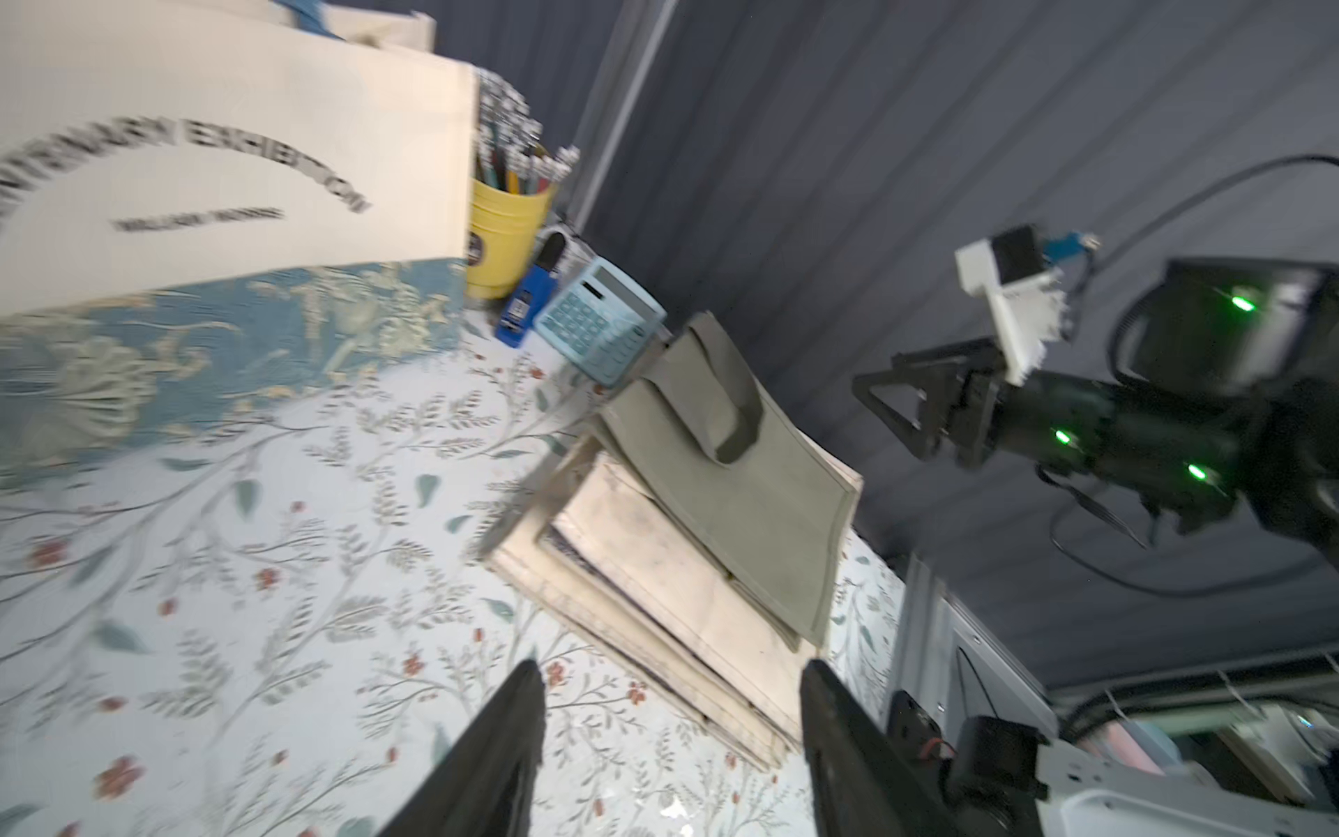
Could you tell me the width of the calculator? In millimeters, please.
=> 121 millimetres
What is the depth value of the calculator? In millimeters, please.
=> 601 millimetres
